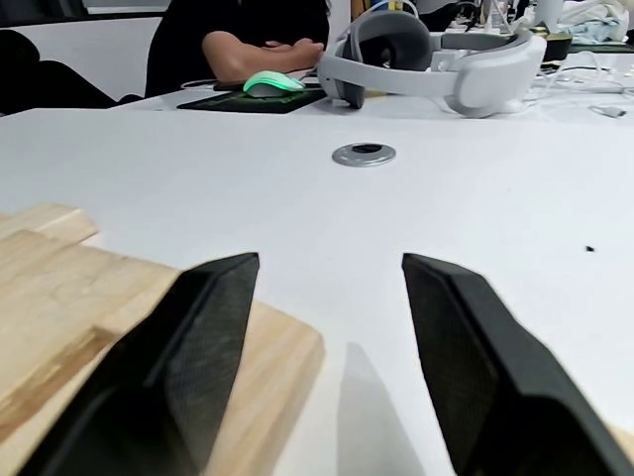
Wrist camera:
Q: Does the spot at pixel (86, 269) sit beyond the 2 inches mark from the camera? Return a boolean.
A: True
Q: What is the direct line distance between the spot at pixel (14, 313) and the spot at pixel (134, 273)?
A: 1.6 inches
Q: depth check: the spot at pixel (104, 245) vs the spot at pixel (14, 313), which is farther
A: The spot at pixel (104, 245)
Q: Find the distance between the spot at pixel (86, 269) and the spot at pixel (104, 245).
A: 2.8 inches
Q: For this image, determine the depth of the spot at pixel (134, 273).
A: 4.7 inches
